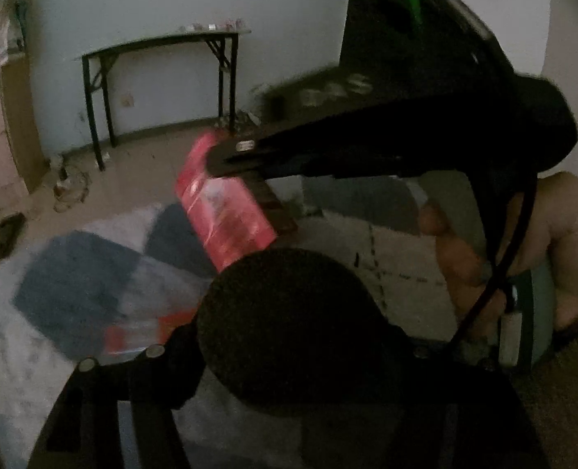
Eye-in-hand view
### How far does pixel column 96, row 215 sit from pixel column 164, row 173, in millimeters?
I'd say 546 mm.

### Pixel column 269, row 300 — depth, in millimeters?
Its depth is about 93 mm.

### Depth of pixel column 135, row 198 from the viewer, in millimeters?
The camera is 1242 mm from pixel column 135, row 198.

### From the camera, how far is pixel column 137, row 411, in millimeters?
I'd estimate 48 mm.

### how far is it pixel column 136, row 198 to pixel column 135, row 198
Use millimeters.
They're about 6 mm apart.

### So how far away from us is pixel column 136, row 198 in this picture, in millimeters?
About 1243 mm.

